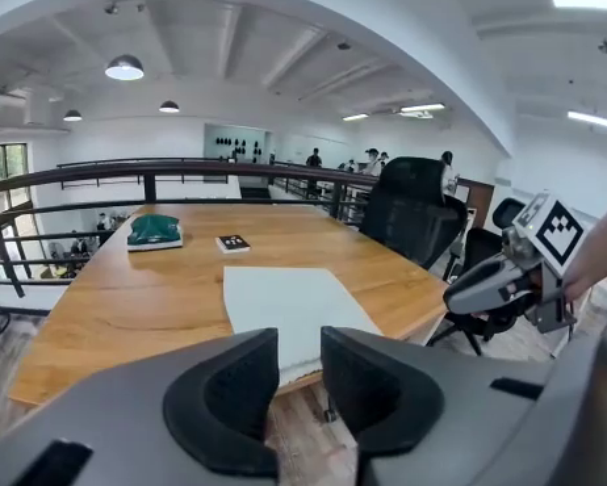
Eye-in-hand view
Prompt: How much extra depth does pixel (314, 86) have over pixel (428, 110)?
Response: Pixel (314, 86) sits 102 centimetres further back.

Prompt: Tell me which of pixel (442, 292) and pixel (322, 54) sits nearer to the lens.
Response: Pixel (442, 292) is the nearer one.

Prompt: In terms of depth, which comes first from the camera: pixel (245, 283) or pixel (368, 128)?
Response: The nearer one is pixel (245, 283).

